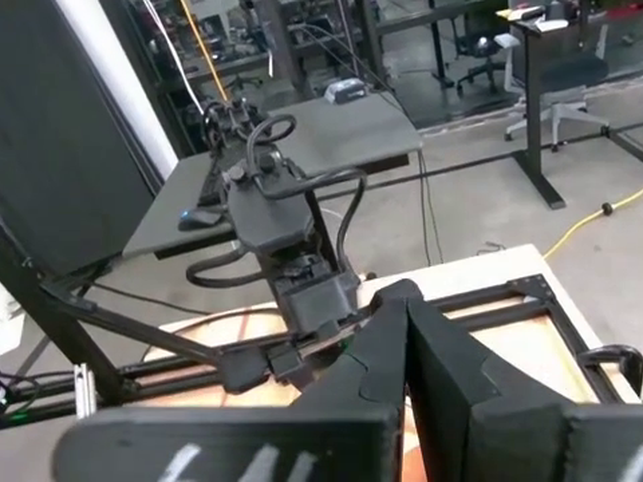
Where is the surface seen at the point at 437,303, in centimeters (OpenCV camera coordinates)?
(20.2, 10.8, 73.9)

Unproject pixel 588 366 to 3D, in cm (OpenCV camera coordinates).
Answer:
(36.4, 17.1, 55.6)

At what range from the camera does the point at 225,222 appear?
1088 millimetres

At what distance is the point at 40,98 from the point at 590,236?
3.245 meters

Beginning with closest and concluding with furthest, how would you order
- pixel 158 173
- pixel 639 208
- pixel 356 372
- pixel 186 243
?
pixel 356 372, pixel 186 243, pixel 639 208, pixel 158 173

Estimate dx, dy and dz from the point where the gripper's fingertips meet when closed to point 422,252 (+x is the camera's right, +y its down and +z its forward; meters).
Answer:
(0.527, 0.043, 2.199)

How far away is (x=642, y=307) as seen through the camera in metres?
1.606

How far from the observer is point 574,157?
8.910 feet

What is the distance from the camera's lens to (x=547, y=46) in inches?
81.02

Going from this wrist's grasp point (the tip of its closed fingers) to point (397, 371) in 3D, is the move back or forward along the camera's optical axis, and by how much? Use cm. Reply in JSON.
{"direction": "back", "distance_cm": 4.1}

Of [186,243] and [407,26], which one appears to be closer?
[186,243]

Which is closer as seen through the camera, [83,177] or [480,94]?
[83,177]

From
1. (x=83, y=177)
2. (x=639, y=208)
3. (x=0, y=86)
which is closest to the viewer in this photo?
(x=639, y=208)

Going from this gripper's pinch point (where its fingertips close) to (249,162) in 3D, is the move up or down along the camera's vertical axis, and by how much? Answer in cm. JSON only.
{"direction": "up", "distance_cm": 8.4}

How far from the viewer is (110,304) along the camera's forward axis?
9.036 feet

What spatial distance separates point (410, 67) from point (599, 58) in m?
1.521

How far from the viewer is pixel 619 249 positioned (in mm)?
1904

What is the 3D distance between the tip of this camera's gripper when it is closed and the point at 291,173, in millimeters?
282

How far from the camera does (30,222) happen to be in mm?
2860

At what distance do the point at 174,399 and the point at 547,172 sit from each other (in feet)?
8.636

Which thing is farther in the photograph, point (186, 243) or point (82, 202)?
point (82, 202)

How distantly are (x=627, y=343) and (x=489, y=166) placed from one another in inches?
65.62

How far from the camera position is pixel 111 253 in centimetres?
319.8

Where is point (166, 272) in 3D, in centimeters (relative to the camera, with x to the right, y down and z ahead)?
(-97.4, 20.0, 288.9)

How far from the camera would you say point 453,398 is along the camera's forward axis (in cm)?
6.5

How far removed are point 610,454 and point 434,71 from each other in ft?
13.719
